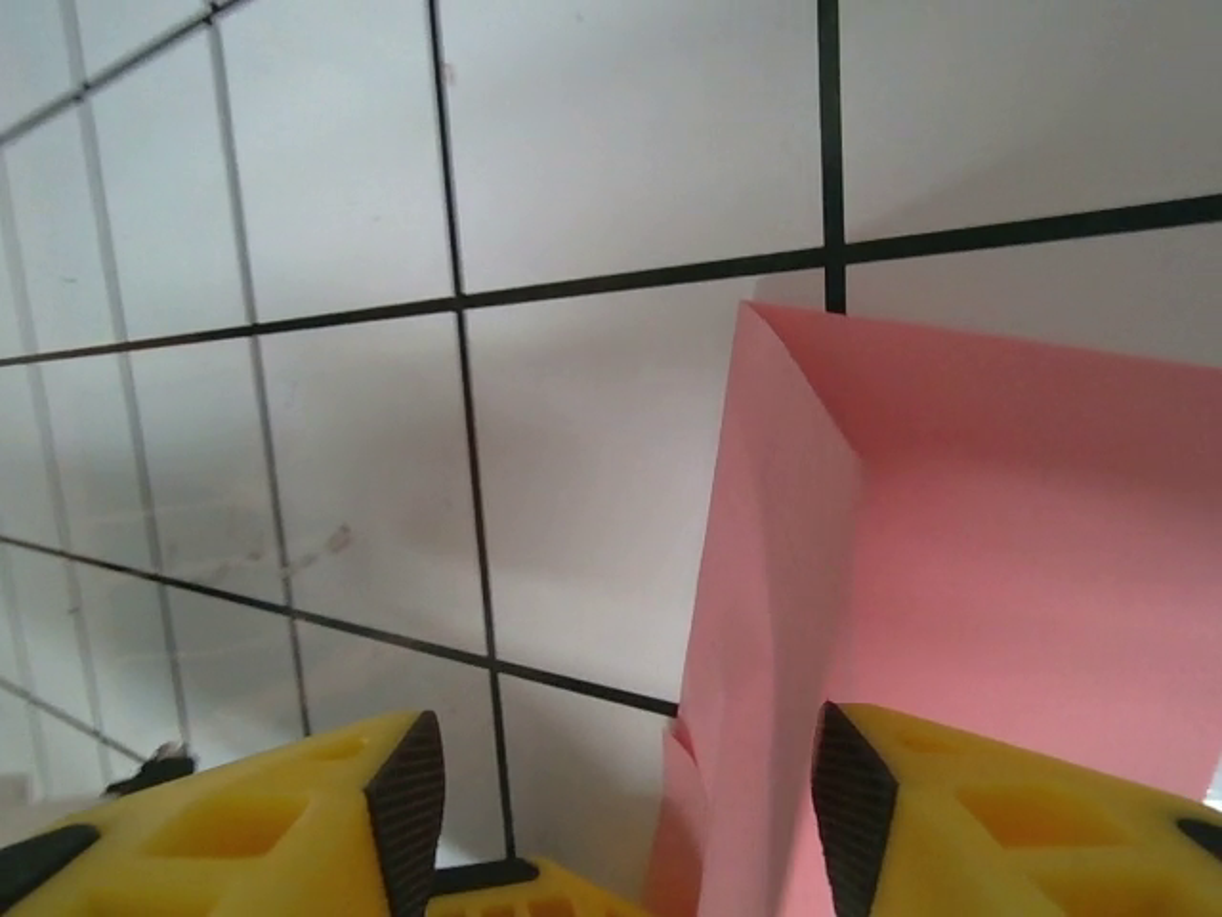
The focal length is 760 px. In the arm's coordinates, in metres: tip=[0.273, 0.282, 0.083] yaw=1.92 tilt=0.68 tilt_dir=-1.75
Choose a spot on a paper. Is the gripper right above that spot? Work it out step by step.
Paper: at (965, 526)
Spot straight below the gripper: (831, 592)
Offset right in the picture ≈ 0.024 m
Offset up in the picture ≈ 0.016 m
Picture right, in the arm's axes = (cos(yaw), sin(yaw)) = (cos(1.92), sin(1.92)) = (-0.342, 0.940)
Picture up, in the arm's axes = (-sin(yaw), cos(yaw)) = (-0.940, -0.342)
Move = offset right · picture right + offset up · picture up = 0.024 · (-0.342, 0.940) + 0.016 · (-0.940, -0.342) = (-0.023, 0.017) m
New position = tip + move = (0.273, 0.282) + (-0.023, 0.017) = (0.250, 0.299) m
Distance to move = √((-0.023)² + 0.017²) = 0.029 m
Lined up (within 0.02 m)? 0.029 ≥ 0.02, so no
